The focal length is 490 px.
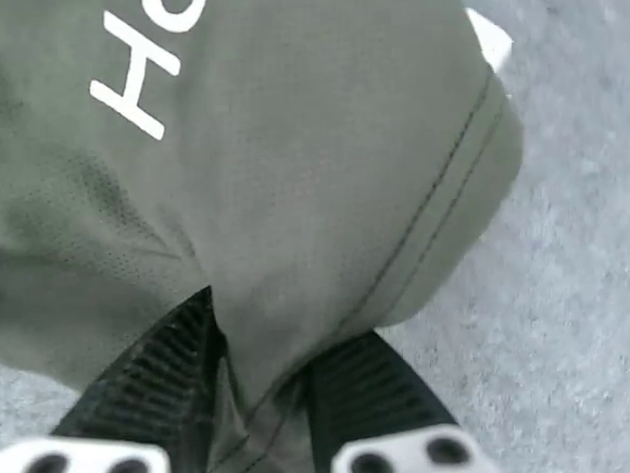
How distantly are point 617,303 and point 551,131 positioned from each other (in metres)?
0.097

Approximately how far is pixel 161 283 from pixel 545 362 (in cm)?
19.8

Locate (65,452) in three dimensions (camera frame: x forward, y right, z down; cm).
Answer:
(7.4, -3.8, 3.3)

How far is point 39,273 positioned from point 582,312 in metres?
0.241

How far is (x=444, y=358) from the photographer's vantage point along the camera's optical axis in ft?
0.796

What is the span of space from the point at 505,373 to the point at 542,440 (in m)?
0.050

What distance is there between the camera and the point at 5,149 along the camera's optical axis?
0.503 feet

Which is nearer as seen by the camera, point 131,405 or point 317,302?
point 131,405

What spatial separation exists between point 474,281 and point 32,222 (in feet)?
0.605

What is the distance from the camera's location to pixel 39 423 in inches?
8.02

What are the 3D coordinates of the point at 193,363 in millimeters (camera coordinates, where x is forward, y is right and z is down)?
(99, -24, 26)

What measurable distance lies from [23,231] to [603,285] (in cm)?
25.4

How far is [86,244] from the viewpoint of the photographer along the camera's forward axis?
156 mm

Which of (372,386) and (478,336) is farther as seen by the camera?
(478,336)

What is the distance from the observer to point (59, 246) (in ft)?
0.515

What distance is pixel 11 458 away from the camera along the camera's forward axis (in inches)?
2.85

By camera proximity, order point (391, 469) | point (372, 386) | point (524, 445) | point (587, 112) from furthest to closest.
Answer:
1. point (524, 445)
2. point (587, 112)
3. point (372, 386)
4. point (391, 469)

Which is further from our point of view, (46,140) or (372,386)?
(46,140)

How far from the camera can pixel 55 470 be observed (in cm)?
7.4

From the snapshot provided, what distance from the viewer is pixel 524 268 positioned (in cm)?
23.8

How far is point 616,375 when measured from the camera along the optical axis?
26.6 centimetres

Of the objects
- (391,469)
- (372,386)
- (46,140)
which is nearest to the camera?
(391,469)

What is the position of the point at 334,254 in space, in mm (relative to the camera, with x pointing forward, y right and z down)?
(109, 4, 4)
